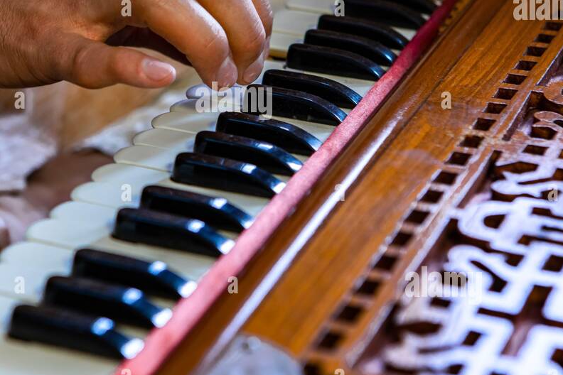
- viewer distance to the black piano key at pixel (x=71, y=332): 66.4 cm
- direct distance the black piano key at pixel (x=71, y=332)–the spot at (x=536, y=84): 31.8 cm
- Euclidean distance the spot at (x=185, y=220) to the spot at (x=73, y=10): 14.7 cm
